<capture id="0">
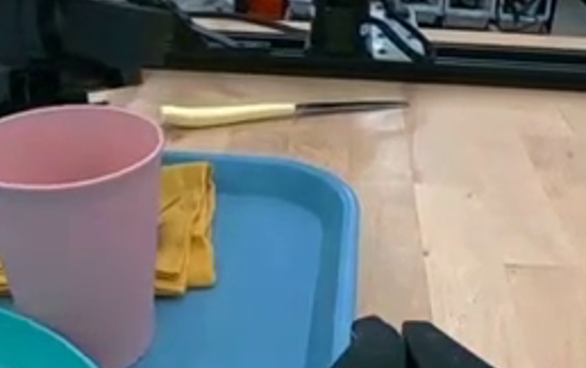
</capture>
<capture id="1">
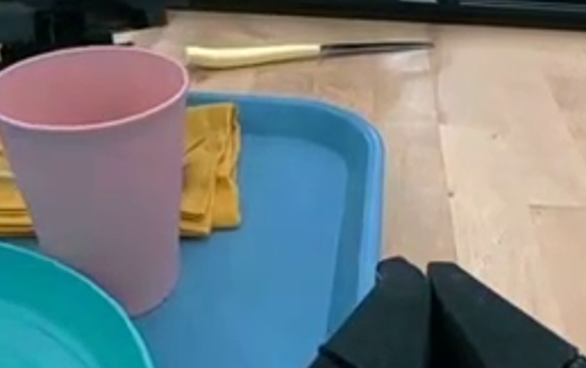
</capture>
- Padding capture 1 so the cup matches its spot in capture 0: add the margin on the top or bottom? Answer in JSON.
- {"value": "top"}
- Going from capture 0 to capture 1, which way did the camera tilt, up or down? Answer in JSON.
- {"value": "down"}
